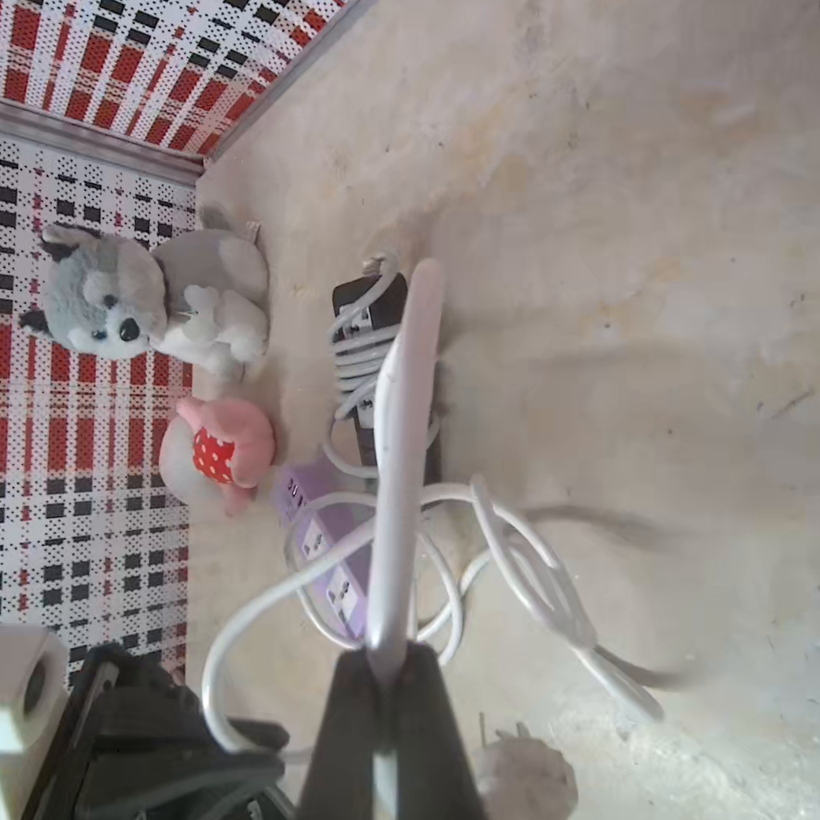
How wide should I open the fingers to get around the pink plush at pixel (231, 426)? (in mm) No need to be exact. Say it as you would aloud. Ninety-six millimetres
